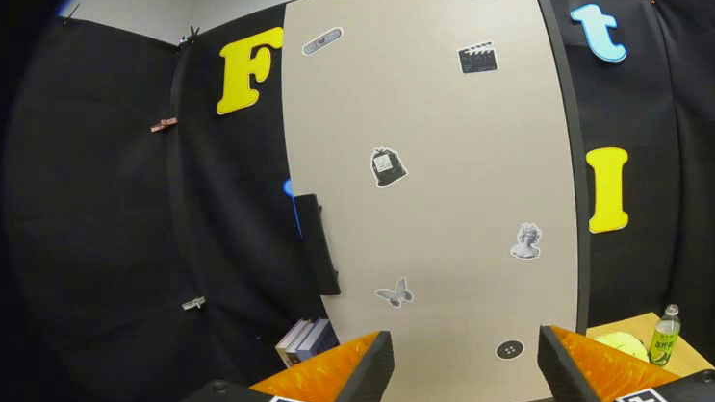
Quick one: depth of pixel x=636, y=43?
A: 630 mm B: 885 mm
A

Where along the depth axis is pixel x=685, y=157, counting from the camera?
A: 611 mm B: 338 mm
A

Which has the larger distance to the camera, the shoe cabinet door at x=436, y=179 or pixel x=686, y=202?
A: the shoe cabinet door at x=436, y=179 B: pixel x=686, y=202
B

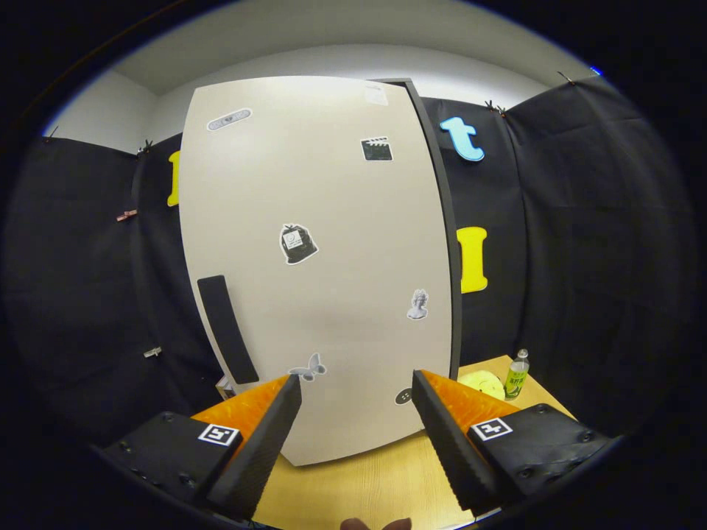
Quick one: depth of the tall beige shoe cabinet at x=325, y=220?
A: 124 mm B: 299 mm C: 192 mm D: 464 mm
B

Where along the depth axis is the small green-labelled bottle at x=517, y=375, counting from the camera?
A: 219 mm B: 144 mm C: 332 mm D: 503 mm
D

Which has the larger distance to the camera, pixel x=249, y=395 or pixel x=164, y=375?
A: pixel x=164, y=375 B: pixel x=249, y=395
A

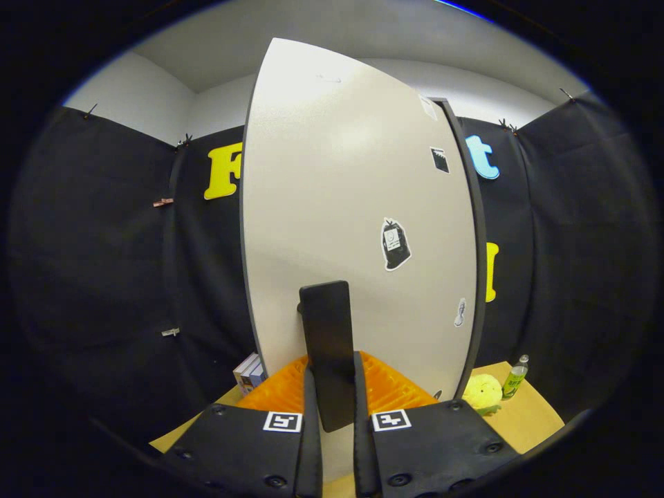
Quick one: depth of pixel x=318, y=358?
A: 117 mm B: 56 mm
A

Where along the depth axis is pixel x=169, y=184, counting from the camera?
A: 7758 mm B: 1750 mm C: 3685 mm D: 831 mm
D

Which has the larger distance to the camera, pixel x=463, y=168 or pixel x=152, y=248?
A: pixel x=152, y=248 B: pixel x=463, y=168
A

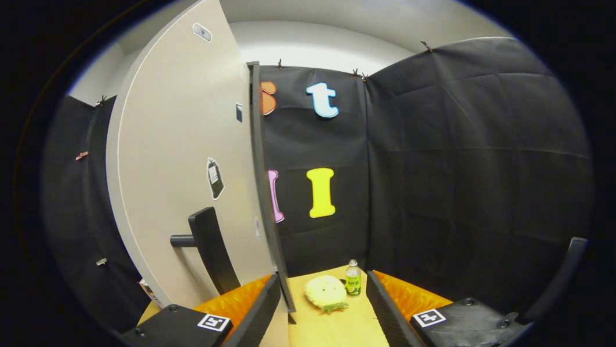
Quick one: depth of the yellow plush toy at x=326, y=293?
A: 295 mm B: 1169 mm C: 588 mm D: 148 mm
C

Where along the depth axis is pixel x=312, y=52, counting from the camera?
A: 1107 mm B: 2063 mm C: 3845 mm D: 594 mm
A

Which has the larger distance to the camera, pixel x=334, y=183 or the small bottle at x=353, y=278?
A: pixel x=334, y=183 B: the small bottle at x=353, y=278
A

